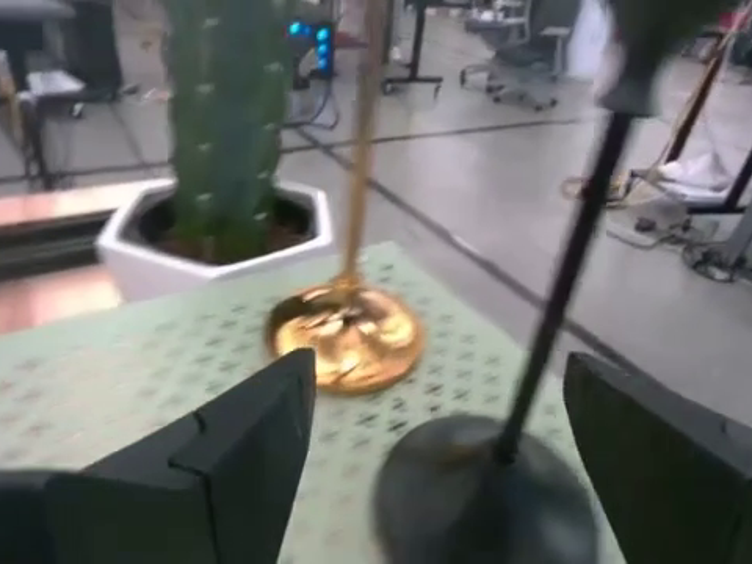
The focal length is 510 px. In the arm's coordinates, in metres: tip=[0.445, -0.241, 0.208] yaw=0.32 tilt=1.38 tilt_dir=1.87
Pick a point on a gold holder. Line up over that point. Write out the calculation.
Gold holder: at (347, 339)
Spot straight below the gripper: (409, 531)
Gap right in the picture ≈ -0.023 m
Gap up in the picture ≈ 0.073 m
Picture right, in the arm's axes = (cos(yaw), sin(yaw)) = (cos(0.32), sin(0.32)) = (0.949, 0.315)
Picture up, in the arm's axes = (-sin(yaw), cos(yaw)) = (-0.315, 0.949)
Move = gap right · picture right + gap up · picture up = -0.023 · (0.949, 0.315) + 0.073 · (-0.315, 0.949) = (-0.045, 0.062) m
Target = tip + move = (0.445, -0.241) + (-0.045, 0.062) = (0.400, -0.179) m
Length of the move = √((-0.045)² + 0.062²) = 0.077 m
Lined up before moving (within 0.02 m)? 0.077 ≥ 0.02, so no
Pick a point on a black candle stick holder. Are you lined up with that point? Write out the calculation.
Black candle stick holder: at (495, 455)
Spot straight below the gripper: (409, 531)
Gap right in the picture ≈ 0.023 m
Gap up in the picture ≈ 0.013 m
Picture right, in the arm's axes = (cos(yaw), sin(yaw)) = (cos(0.32), sin(0.32)) = (0.949, 0.315)
Picture up, in the arm's axes = (-sin(yaw), cos(yaw)) = (-0.315, 0.949)
Move = gap right · picture right + gap up · picture up = 0.023 · (0.949, 0.315) + 0.013 · (-0.315, 0.949) = (0.018, 0.020) m
Target = tip + move = (0.445, -0.241) + (0.018, 0.020) = (0.463, -0.221) m
Length of the move = √(0.018² + 0.020²) = 0.027 m
Lined up (within 0.02 m)? 0.027 ≥ 0.02, so no
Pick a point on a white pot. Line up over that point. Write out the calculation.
White pot: at (155, 273)
Spot straight below the gripper: (409, 531)
Gap right in the picture ≈ -0.130 m
Gap up in the picture ≈ 0.154 m
Picture right, in the arm's axes = (cos(yaw), sin(yaw)) = (cos(0.32), sin(0.32)) = (0.949, 0.315)
Picture up, in the arm's axes = (-sin(yaw), cos(yaw)) = (-0.315, 0.949)
Move = gap right · picture right + gap up · picture up = -0.130 · (0.949, 0.315) + 0.154 · (-0.315, 0.949) = (-0.172, 0.105) m
Target = tip + move = (0.445, -0.241) + (-0.172, 0.105) = (0.273, -0.136) m
Length of the move = √((-0.172)² + 0.105²) = 0.202 m
Lined up before moving (within 0.02 m)? 0.202 ≥ 0.02, so no
